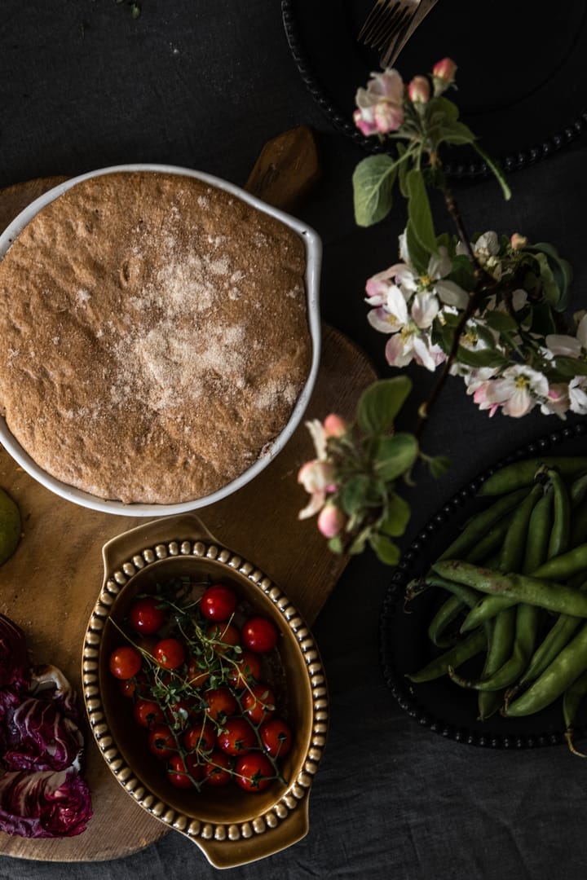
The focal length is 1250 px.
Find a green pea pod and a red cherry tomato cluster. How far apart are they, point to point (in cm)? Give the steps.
Green pea pod: pixel (496, 659), depth: about 90.5 cm
Red cherry tomato cluster: pixel (204, 688), depth: about 90.9 cm
Offset across the image: about 21.2 cm
Depth offset = 90.9 - 90.5 = 0.4 cm
Distance = sqrt(offset across the image^2 + depth offset^2) = sqrt(21.2^2 + 0.4^2) = 21.2 cm
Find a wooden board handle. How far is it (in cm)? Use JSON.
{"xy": [286, 169], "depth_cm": 89.9}
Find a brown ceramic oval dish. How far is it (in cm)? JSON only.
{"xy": [116, 728], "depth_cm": 89.1}
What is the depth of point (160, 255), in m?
0.85
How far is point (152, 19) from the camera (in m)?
0.92
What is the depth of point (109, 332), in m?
0.85
